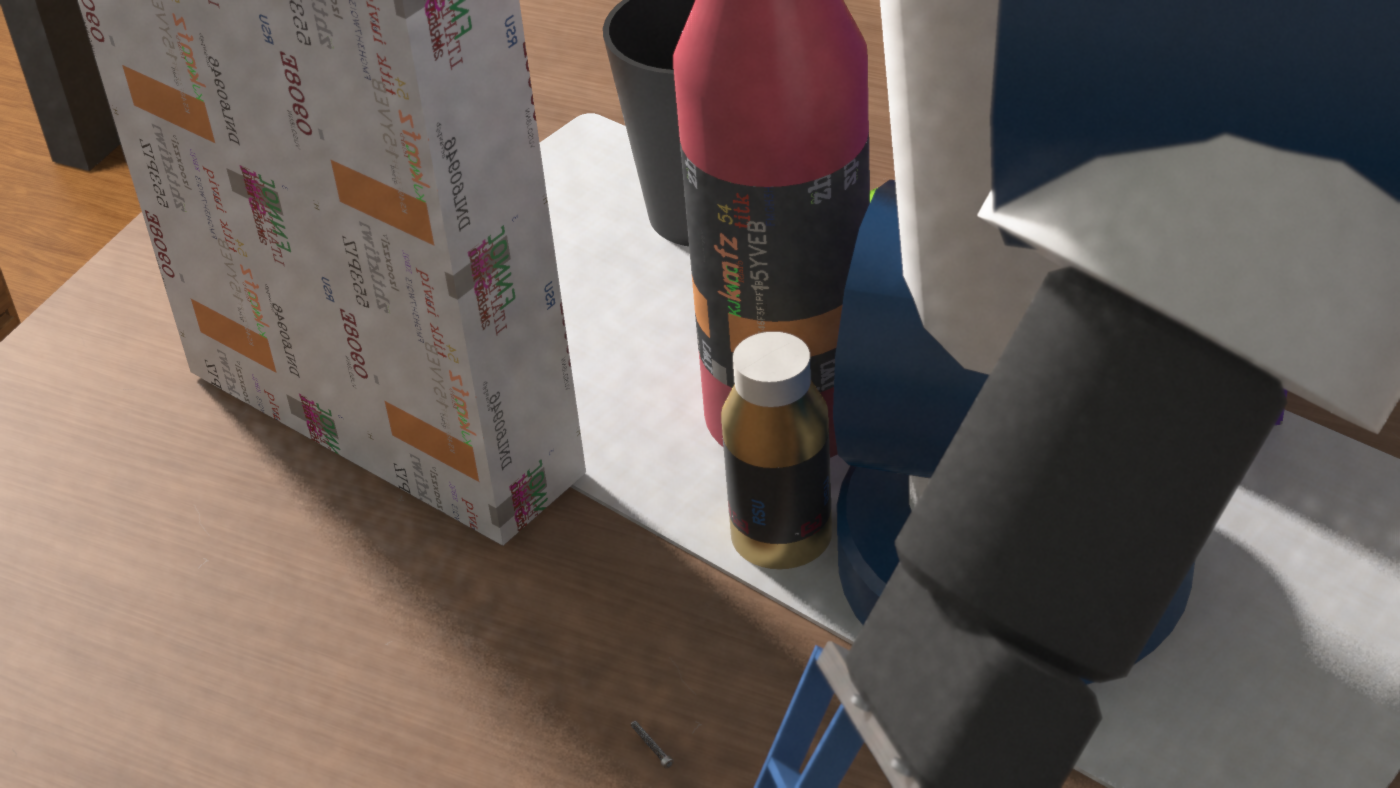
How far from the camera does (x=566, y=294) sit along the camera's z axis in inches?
39.62

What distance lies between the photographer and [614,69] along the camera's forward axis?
0.97 m

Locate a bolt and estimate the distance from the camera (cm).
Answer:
[653,745], 79.3 cm

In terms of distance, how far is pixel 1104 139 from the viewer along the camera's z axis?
35.7 cm

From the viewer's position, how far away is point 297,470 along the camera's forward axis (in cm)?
92.8

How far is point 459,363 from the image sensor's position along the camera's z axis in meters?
0.82

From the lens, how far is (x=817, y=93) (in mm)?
784

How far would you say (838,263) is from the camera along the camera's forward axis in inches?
33.13

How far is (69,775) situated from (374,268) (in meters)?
0.23

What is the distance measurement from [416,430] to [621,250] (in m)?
0.20

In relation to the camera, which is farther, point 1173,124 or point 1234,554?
point 1234,554

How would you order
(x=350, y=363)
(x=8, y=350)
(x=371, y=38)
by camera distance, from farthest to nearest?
(x=8, y=350) → (x=350, y=363) → (x=371, y=38)

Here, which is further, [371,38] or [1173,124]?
[371,38]

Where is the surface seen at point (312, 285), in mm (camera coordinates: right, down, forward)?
(-160, -45, 857)

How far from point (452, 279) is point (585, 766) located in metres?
0.19

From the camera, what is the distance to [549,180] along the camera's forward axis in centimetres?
107.8

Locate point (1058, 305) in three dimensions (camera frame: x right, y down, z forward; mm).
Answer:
(66, -16, 380)

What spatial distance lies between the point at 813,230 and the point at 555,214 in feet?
0.86
